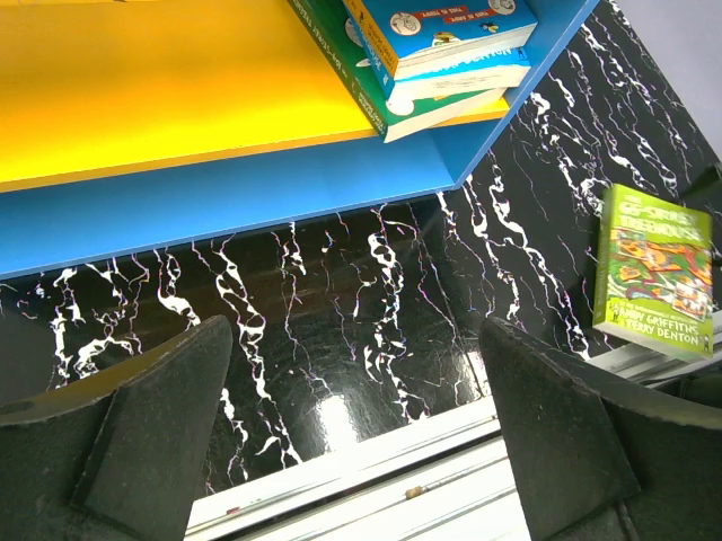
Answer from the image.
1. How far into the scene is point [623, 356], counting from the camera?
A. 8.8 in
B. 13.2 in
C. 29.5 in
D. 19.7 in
D. 19.7 in
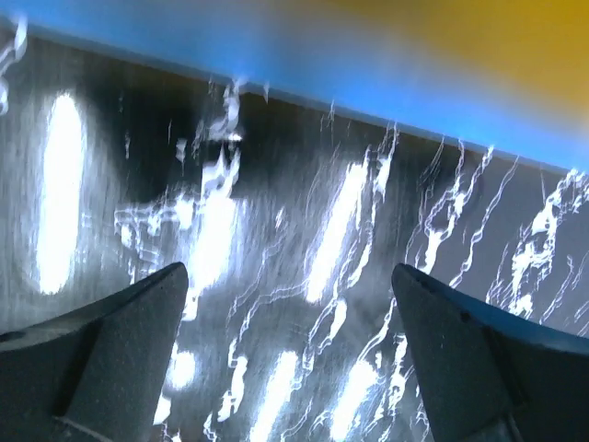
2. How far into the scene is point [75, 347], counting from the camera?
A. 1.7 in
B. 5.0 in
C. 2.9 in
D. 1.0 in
C. 2.9 in
